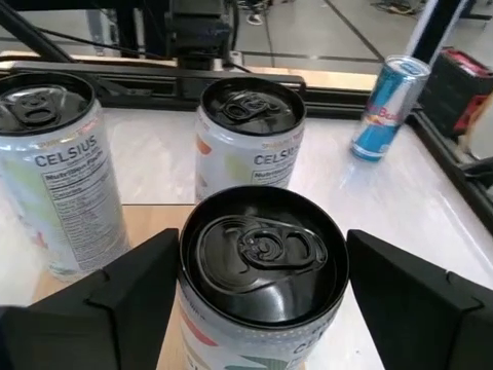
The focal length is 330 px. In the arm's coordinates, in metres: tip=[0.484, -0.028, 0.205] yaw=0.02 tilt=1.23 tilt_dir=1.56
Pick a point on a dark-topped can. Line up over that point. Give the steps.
Dark-topped can: at (264, 267)
Going straight down, the gripper lands at: (268, 242)
Error right in the image ≈ -0.003 m
Error up in the image ≈ -0.013 m
Image right, in the arm's axes = (cos(yaw), sin(yaw)) = (cos(0.02), sin(0.02)) = (1.000, 0.020)
Image up, in the arm's axes = (-sin(yaw), cos(yaw)) = (-0.020, 1.000)
Move = error right × image right + error up × image up = -0.003 × (1.000, 0.020) + (-0.013) × (-0.020, 1.000) = (-0.003, -0.013) m
Goal = tip + move = (0.484, -0.028) + (-0.003, -0.013) = (0.481, -0.041) m
Length of the move = √((-0.003)² + (-0.013)²) = 0.013 m
Lined up already (within 0.02 m)? 0.013 < 0.02, so yes
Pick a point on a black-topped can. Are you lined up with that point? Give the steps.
Black-topped can: at (36, 116)
Going straight down, the gripper lands at: (268, 242)
Error right in the image ≈ -0.103 m
Error up in the image ≈ 0.063 m
Image right, in the arm's axes = (cos(yaw), sin(yaw)) = (cos(0.02), sin(0.02)) = (1.000, 0.020)
Image up, in the arm's axes = (-sin(yaw), cos(yaw)) = (-0.020, 1.000)
Move = error right × image right + error up × image up = -0.103 × (1.000, 0.020) + 0.063 × (-0.020, 1.000) = (-0.104, 0.061) m
Goal = tip + move = (0.484, -0.028) + (-0.104, 0.061) = (0.380, 0.033) m
Length of the move = √((-0.104)² + 0.061²) = 0.121 m
Lined up (within 0.02 m)? 0.121 ≥ 0.02, so no
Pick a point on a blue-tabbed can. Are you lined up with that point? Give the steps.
Blue-tabbed can: at (406, 71)
Going straight down, the gripper lands at: (268, 242)
Error right in the image ≈ 0.199 m
Error up in the image ≈ 0.322 m
Image right, in the arm's axes = (cos(yaw), sin(yaw)) = (cos(0.02), sin(0.02)) = (1.000, 0.020)
Image up, in the arm's axes = (-sin(yaw), cos(yaw)) = (-0.020, 1.000)
Move = error right × image right + error up × image up = 0.199 × (1.000, 0.020) + 0.322 × (-0.020, 1.000) = (0.193, 0.326) m
Goal = tip + move = (0.484, -0.028) + (0.193, 0.326) = (0.677, 0.298) m
Length of the move = √(0.193² + 0.326²) = 0.379 m
Lined up (within 0.02 m)? 0.379 ≥ 0.02, so no
